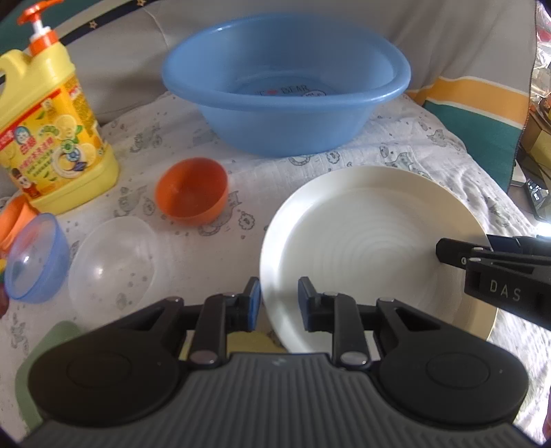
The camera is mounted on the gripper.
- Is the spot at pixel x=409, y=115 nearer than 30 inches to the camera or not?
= yes
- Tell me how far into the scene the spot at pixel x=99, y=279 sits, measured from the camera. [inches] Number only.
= 7.5
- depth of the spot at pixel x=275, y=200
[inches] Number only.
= 9.3
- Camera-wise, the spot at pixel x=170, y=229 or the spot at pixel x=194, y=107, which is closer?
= spot at pixel x=170, y=229
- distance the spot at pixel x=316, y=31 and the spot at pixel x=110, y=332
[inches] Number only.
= 16.0
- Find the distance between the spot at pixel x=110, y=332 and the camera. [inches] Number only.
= 2.4
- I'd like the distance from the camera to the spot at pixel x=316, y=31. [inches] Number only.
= 11.7
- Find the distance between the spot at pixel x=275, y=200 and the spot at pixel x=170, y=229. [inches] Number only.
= 4.0
